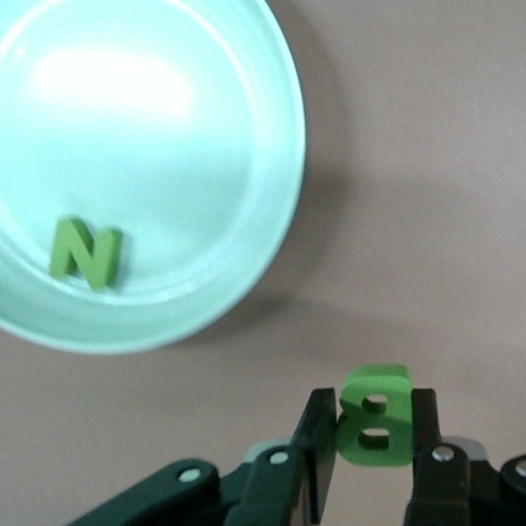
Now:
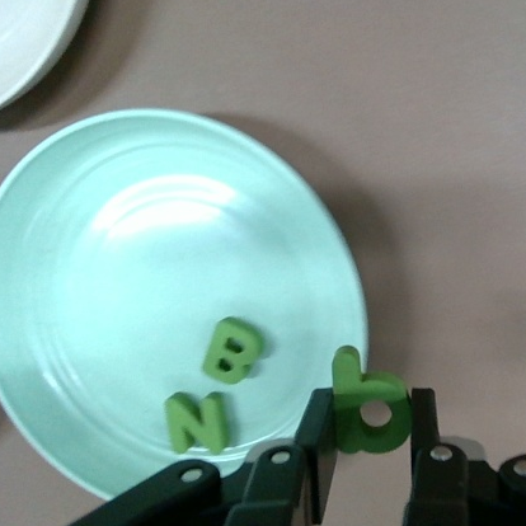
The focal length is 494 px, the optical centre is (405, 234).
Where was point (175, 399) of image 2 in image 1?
[71, 222]
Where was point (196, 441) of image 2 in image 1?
[77, 270]
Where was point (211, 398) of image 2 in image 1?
[110, 233]
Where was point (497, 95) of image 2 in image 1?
[494, 36]
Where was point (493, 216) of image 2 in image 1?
[451, 147]
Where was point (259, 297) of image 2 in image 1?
[197, 147]
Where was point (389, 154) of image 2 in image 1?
[376, 53]
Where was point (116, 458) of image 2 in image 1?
out of view
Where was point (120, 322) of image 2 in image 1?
[36, 122]
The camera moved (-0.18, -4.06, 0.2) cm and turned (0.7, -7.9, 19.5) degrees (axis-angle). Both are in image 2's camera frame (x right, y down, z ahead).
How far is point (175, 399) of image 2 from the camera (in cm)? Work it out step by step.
Match in image 1: (71, 222)
Lens distortion: small
Without the rotation = (71, 222) rotated by (-0.7, 7.9, -19.5) degrees = (176, 321)
Shift in y = 321 − 399 = -78 px
Pixels from centre = 321 − 234 = 87 px
Depth = (focal length × move down − pixels from centre × move ahead) / shift = (494 × (-4.06) − 87 × 0.2) / (-78) = (-2005.64 − 17.4) / (-78) = -2023.04 / (-78) = 25.9 cm
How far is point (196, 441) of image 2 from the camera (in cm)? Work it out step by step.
Match in image 1: (77, 270)
Lens distortion: small
Without the rotation = (77, 270) rotated by (-0.7, 7.9, -19.5) degrees = (194, 362)
Shift in y = 362 − 441 = -79 px
Pixels from centre = 362 − 234 = 128 px
Depth = (focal length × move down − pixels from centre × move ahead) / shift = (494 × (-4.06) − 128 × 0.2) / (-79) = (-2005.64 − 25.6) / (-79) = -2031.24 / (-79) = 25.7 cm
